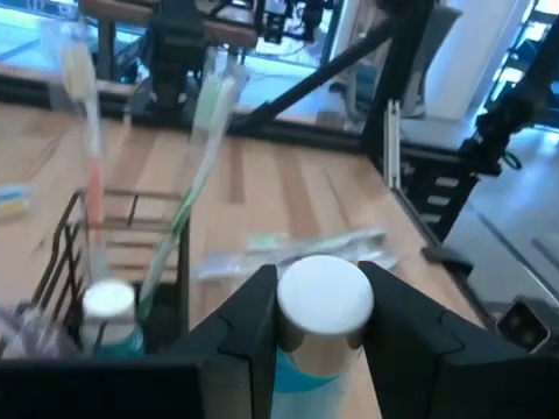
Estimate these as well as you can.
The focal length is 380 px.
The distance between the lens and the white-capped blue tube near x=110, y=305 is 18 centimeters.
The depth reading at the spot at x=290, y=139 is 66 centimeters.
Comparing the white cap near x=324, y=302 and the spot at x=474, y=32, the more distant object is the spot at x=474, y=32.
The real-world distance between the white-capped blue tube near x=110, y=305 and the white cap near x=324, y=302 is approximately 13 centimeters.
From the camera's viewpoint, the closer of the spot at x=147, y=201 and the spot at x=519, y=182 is the spot at x=147, y=201.
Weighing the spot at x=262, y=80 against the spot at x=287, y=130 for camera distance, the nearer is the spot at x=287, y=130.
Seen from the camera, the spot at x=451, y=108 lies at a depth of 415 centimeters.
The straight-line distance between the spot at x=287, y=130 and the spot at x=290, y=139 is 2 centimeters.
